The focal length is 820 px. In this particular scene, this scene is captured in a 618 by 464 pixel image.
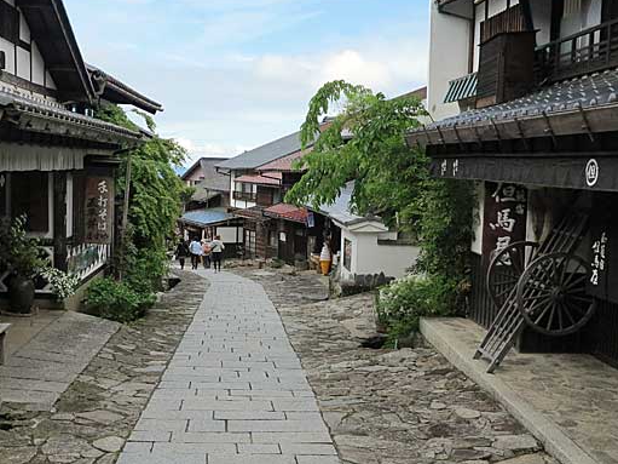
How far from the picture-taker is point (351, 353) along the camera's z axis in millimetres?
15766

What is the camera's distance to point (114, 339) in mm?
14848

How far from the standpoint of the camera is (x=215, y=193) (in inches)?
2919

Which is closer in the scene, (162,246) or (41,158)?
(41,158)

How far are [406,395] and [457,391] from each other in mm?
683

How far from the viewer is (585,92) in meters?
9.22

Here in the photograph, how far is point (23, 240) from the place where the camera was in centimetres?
1542

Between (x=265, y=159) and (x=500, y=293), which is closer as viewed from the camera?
(x=500, y=293)

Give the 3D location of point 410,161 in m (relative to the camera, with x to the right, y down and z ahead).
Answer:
(2.13, -1.48, 17.46)

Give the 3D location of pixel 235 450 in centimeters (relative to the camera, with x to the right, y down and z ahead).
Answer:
(-77, 227, 856)

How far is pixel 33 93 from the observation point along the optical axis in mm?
17269

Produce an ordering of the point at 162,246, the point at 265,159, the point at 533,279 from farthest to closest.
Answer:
the point at 265,159, the point at 162,246, the point at 533,279

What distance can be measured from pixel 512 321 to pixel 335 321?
31.9ft

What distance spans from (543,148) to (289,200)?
12102 mm

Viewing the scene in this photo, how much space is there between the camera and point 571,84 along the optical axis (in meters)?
12.3

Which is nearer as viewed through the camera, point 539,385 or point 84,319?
point 539,385

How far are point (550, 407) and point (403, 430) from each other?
1.69m

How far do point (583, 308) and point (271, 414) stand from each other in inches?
190

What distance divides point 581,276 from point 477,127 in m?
2.98

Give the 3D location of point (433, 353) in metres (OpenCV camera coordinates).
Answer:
(2.12, 2.06, 14.18)

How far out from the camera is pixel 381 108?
17.8 meters

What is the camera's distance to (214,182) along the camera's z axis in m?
75.2

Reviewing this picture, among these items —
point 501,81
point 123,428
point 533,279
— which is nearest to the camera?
point 123,428
